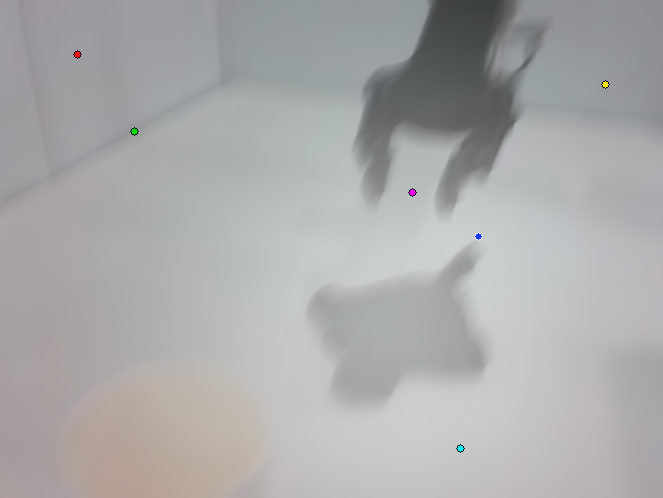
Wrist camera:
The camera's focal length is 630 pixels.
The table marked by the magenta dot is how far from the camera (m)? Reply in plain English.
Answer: About 0.610 meters.
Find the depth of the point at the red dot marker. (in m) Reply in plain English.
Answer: Estimated at 0.606 meters.
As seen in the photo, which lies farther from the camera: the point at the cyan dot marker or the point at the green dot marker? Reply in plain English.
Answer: My answer is the point at the green dot marker.
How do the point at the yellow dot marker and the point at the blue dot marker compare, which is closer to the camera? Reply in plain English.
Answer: The point at the blue dot marker is closer to the camera.
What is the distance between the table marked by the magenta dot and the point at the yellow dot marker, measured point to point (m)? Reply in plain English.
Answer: 0.358 meters
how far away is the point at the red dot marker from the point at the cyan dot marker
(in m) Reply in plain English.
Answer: My estimate is 0.504 meters.
